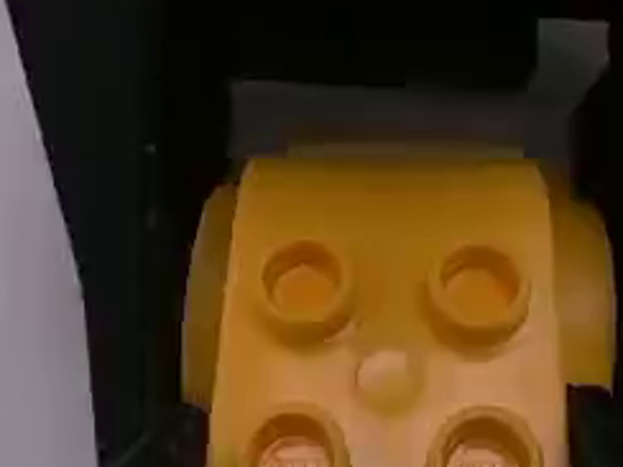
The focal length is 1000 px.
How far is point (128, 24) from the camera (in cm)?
11.0
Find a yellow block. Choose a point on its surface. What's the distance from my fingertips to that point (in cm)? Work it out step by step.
Where the fingertips would meet: at (392, 448), depth: about 9.5 cm
Yellow block: at (397, 317), depth: about 9.3 cm
Ahead = object depth - fingertip depth = 9.3 - 9.5 = -0.2 cm
Right of the fingertips: about 0.0 cm
Down from the fingertips: about -1.3 cm
Distance = sqrt(ahead^2 + right^2 + down^2) = sqrt((-0.2)^2 + 0.0^2 + (-1.3)^2) = 1.3 cm
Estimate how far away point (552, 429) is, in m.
0.088
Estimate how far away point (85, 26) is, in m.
0.110
